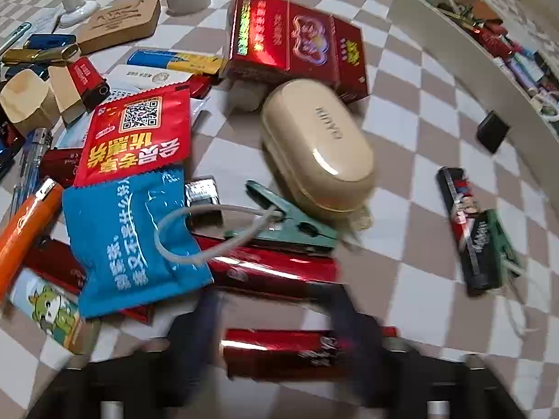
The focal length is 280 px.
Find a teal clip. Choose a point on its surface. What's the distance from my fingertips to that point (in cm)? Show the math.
Where the fingertips would meet: at (278, 297), depth ≈ 12.9 cm
Teal clip: at (299, 233), depth ≈ 13.6 cm
Ahead = object depth - fingertip depth = 13.6 - 12.9 = 0.7 cm
Right of the fingertips ≈ 1.0 cm
Down from the fingertips ≈ -3.0 cm
Distance = sqrt(ahead^2 + right^2 + down^2) = sqrt(0.7^2 + 1.0^2 + (-3.0)^2) = 3.2 cm
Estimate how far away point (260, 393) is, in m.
0.11
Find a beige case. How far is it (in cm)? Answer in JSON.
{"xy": [314, 141], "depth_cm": 12.7}
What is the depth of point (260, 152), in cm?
16.0
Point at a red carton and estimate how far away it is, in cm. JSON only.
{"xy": [278, 40], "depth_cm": 13.6}
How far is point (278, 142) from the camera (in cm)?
14.1
